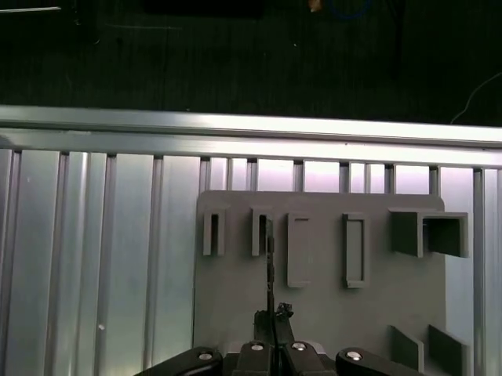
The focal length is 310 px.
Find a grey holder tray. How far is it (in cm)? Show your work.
Location: (359, 258)
Edge pixels: (195, 280), (445, 285)
Span in the image = √((445 - 195)² + (285 - 280)²) = 250 px
Real span ≈ 20.7 cm
Depth = focal length × real span / span in the image = 310 × 20.7 / 250 = 25.7 cm
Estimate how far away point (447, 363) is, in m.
0.230
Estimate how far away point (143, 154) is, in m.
0.260
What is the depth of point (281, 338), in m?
0.132
